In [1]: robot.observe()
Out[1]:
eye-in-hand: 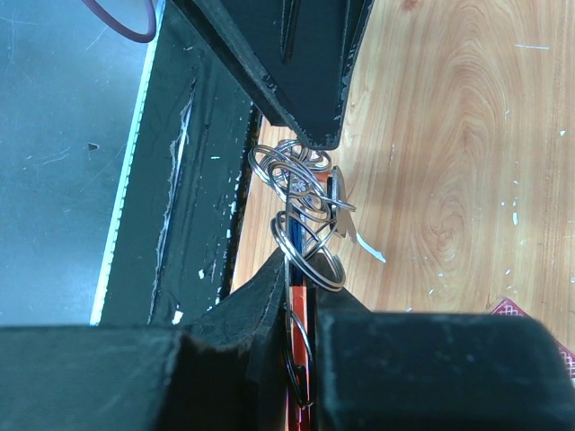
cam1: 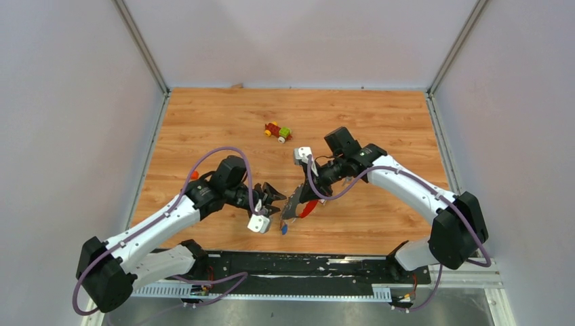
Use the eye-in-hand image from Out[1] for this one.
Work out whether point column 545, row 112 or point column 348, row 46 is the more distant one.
Point column 545, row 112
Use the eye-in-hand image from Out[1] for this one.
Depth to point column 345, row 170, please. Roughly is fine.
311 mm
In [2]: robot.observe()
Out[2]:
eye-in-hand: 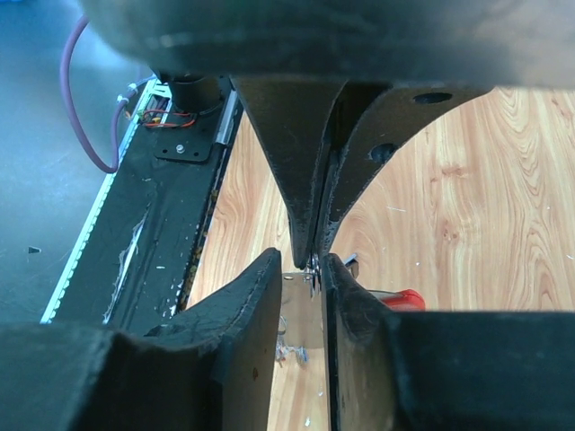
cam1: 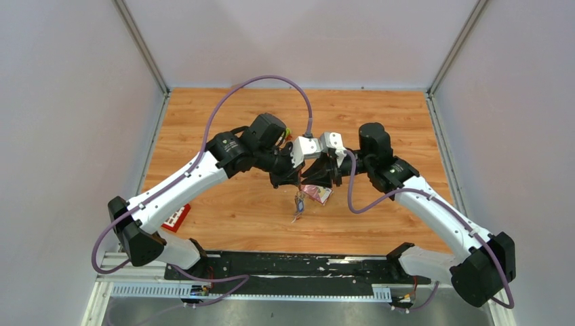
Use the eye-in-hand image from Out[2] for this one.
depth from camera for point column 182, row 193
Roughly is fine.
470 mm
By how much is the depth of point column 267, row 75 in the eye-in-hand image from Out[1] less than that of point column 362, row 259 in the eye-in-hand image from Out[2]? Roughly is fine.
295 mm
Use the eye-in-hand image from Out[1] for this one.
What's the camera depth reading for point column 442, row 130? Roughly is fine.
290 mm
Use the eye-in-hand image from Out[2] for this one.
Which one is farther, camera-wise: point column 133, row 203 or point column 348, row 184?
Point column 133, row 203
